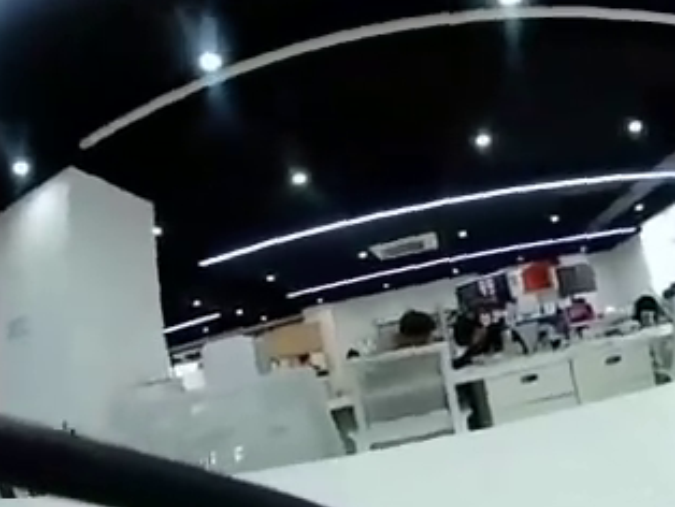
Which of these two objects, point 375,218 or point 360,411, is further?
point 375,218

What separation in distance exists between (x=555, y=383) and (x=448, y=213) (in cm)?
293.5

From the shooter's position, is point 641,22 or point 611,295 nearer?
point 641,22

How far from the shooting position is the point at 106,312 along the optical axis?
8.551 ft

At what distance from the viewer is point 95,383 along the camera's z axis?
232.6cm

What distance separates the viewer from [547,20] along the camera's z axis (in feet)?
8.42

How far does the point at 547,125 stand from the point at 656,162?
70.23 inches

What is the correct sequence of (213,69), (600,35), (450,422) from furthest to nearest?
(600,35) > (213,69) > (450,422)

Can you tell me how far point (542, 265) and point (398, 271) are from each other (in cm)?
150.7

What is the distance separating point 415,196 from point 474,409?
9.654 feet

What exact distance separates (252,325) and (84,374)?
9.153ft

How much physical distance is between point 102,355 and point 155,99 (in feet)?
4.96

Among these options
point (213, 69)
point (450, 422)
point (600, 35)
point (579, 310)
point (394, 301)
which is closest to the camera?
point (450, 422)

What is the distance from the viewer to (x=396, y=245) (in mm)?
4602

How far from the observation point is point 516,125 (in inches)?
149.22

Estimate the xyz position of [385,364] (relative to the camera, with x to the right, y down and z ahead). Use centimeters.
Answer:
(19.9, 46.4, 185.8)

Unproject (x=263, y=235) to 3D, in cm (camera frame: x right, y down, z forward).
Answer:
(-81.8, -21.8, 496.4)

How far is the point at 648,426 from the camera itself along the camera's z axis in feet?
1.26

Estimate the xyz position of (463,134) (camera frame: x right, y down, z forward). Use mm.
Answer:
(1070, -1111, 3918)

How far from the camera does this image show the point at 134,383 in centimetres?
265.5

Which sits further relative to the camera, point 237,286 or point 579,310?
point 237,286

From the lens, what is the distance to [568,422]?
1.693 feet

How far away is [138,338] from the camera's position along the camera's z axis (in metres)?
2.85
